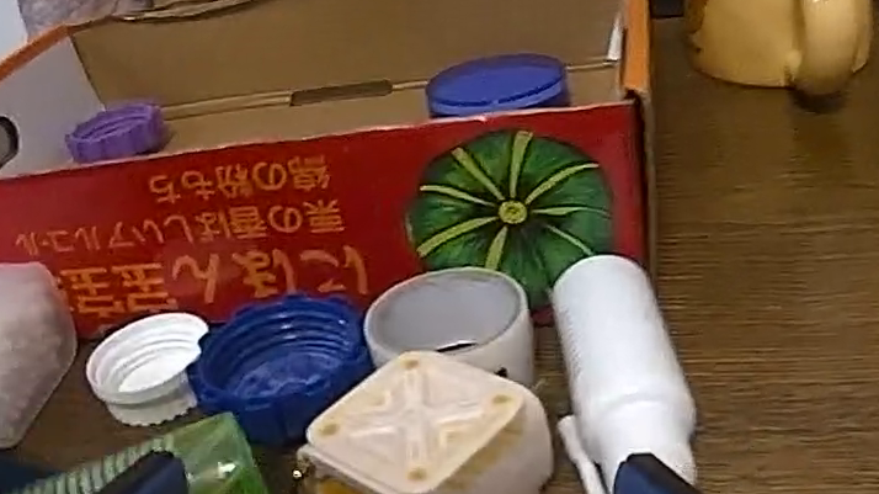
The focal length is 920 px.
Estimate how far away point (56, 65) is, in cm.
49.2
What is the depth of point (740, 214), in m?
0.31
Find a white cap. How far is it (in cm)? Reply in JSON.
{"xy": [147, 362], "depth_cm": 27.3}
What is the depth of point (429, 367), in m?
0.21
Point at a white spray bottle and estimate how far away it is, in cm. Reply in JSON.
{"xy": [616, 362], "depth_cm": 21.0}
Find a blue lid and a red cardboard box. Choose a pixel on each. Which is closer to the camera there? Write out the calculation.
Blue lid: pixel (500, 85), depth ~ 41.0 cm
Red cardboard box: pixel (266, 202), depth ~ 26.8 cm
Depths: 26.8 < 41.0
Answer: red cardboard box
